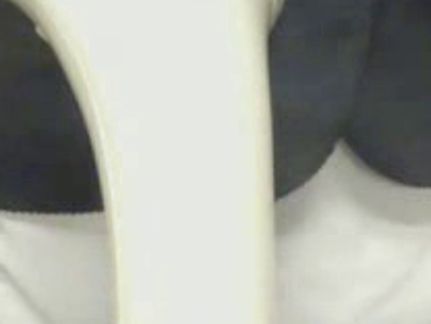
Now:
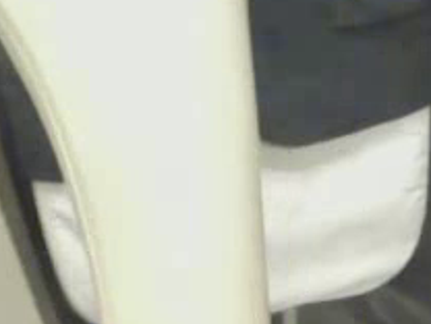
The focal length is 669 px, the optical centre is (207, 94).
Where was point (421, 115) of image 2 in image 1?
out of view
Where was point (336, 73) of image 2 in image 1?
out of view
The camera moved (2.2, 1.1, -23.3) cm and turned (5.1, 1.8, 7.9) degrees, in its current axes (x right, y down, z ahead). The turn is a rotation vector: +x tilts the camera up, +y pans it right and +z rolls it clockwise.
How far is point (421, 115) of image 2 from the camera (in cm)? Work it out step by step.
Match in image 1: out of view, so can't triangulate
Depth: about 52.5 cm
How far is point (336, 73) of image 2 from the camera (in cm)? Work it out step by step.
Match in image 1: out of view, so can't triangulate
Depth: about 49.4 cm
